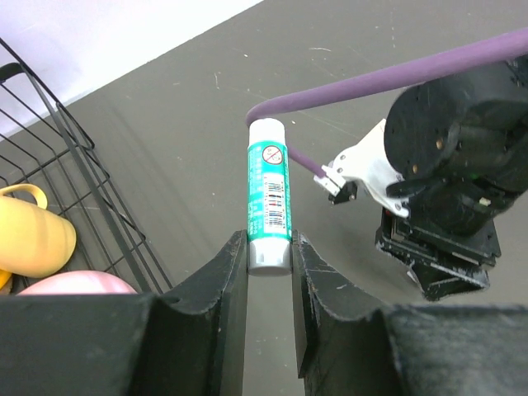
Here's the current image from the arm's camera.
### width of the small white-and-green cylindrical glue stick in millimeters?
Just about 18 millimetres.

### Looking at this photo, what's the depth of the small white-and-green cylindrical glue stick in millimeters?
It's roughly 142 millimetres from the lens.

